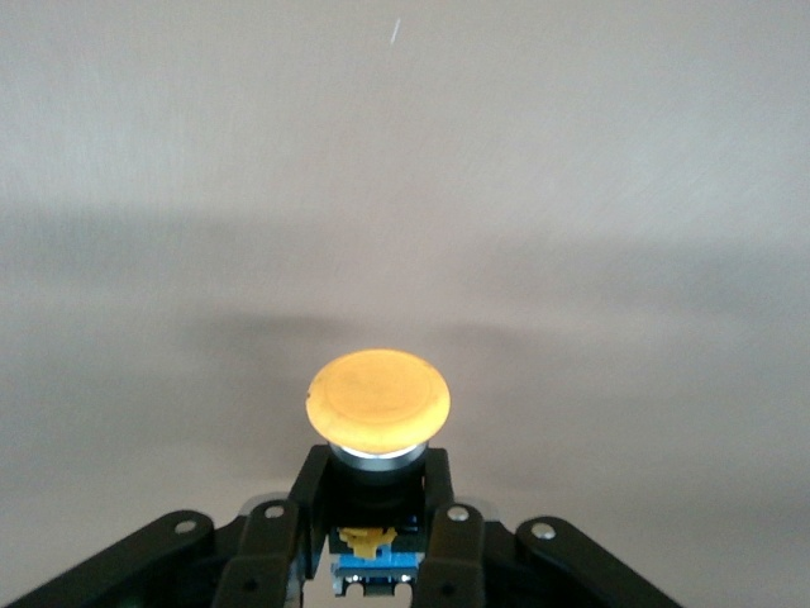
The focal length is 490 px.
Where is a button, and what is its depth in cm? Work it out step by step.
Position in the image: (379, 407)
Edges: (333, 450), (423, 360)
Apparent size = sqrt((423 - 333)^2 + (450 - 360)^2) = 127 px
Real size: about 3.4 cm
Distance from the camera = focal length * real size / apparent size = 490 * 3.4 / 127 = 13.1 cm
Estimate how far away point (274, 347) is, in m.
0.236
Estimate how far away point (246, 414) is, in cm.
24.2
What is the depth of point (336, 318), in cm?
23.4
